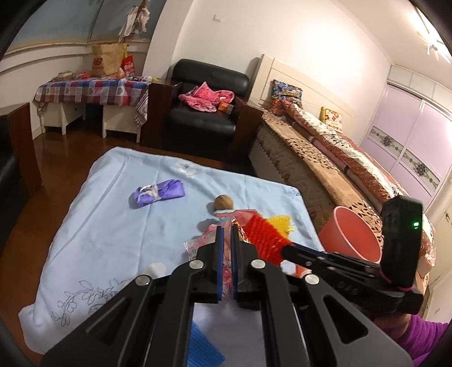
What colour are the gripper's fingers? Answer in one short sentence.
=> The gripper's fingers are black.
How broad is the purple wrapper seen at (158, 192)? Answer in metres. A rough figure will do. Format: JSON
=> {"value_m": 0.03}
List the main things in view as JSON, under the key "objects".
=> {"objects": ["table with a patterned cloth", "purple wrapper", "brown round object", "crumpled red and pink items", "yellow item", "armchair", "bed", "round tub", "wardrobe", "table with a checked cloth", "gripper"]}
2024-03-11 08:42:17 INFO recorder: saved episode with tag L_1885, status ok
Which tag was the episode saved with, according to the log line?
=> L_1885
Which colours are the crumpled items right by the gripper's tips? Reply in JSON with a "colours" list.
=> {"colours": ["red", "pink"]}
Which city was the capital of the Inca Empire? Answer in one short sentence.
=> The capital of the Inca Empire was Cusco.
